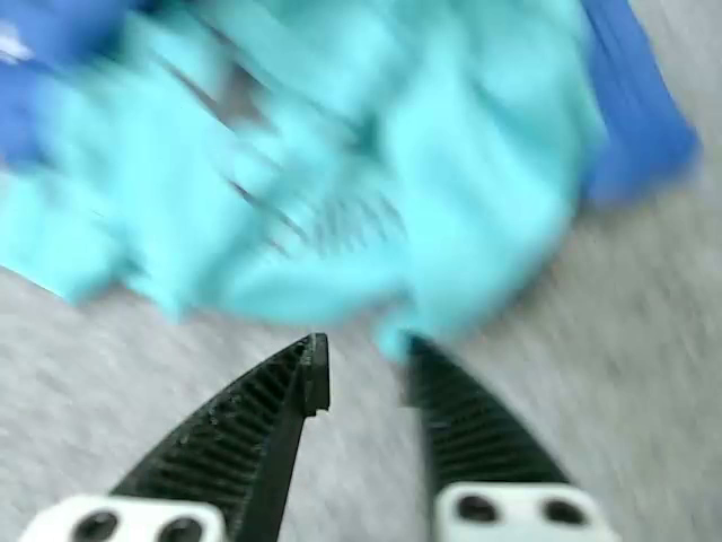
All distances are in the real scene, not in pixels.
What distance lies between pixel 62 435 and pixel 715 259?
0.921ft

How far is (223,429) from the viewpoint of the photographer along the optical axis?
0.313 ft

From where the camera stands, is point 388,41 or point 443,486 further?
point 388,41

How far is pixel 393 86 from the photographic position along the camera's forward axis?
202 millimetres

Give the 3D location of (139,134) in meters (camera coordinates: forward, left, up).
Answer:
(0.215, 0.087, 0.055)

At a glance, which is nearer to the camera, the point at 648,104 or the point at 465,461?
the point at 465,461

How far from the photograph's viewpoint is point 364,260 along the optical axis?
0.208 meters

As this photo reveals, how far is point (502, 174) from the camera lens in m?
0.195

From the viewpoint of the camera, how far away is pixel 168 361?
221 millimetres

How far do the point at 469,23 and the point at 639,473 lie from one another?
0.624ft

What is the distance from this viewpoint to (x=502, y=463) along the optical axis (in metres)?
0.085

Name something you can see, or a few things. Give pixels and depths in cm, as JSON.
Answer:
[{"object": "blue shirt", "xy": [639, 113], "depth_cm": 19.9}, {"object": "teal shirt", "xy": [339, 147], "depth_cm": 20.8}]

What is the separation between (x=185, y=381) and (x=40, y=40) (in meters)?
0.150

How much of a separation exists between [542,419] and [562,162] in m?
0.103

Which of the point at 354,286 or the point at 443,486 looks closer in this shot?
the point at 443,486

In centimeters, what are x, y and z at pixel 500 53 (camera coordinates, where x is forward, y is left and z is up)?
(19.8, -5.9, 8.1)

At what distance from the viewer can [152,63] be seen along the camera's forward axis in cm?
21.3

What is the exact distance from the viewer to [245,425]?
0.317 ft
